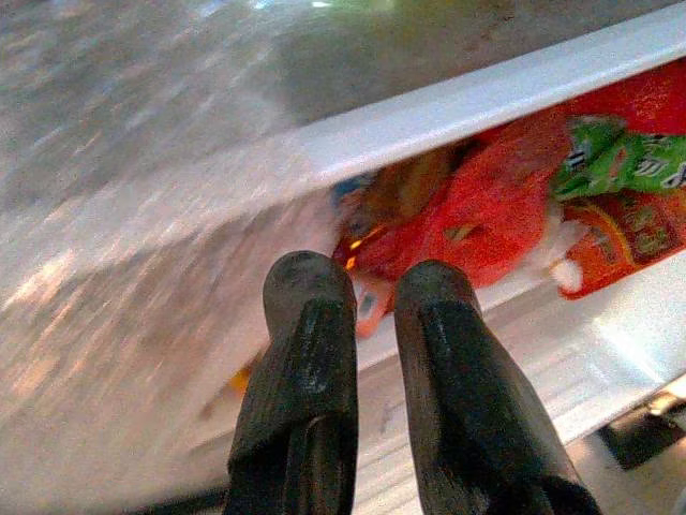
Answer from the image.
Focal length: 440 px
Input: Tell me how far into the scene the spot at (493,358) sits, measured from the camera. Use centimeters. Use a full sentence.
Output: In camera coordinates, the spot at (493,358) has a depth of 6.5cm.
Input: What is the distance between the camera and the spot at (493,262), in centimeters? Use a full sentence.
Output: From the lens, the spot at (493,262) is about 32.9cm away.
Input: Is the spot at (641,132) more remote from the camera than the spot at (543,103)? Write 1 for yes and 0 for no.
Output: 1
Input: From this vantage point, how far off is the spot at (462,355), in centimeters? Use a full sentence.
Output: The picture puts the spot at (462,355) at a depth of 6.4cm.
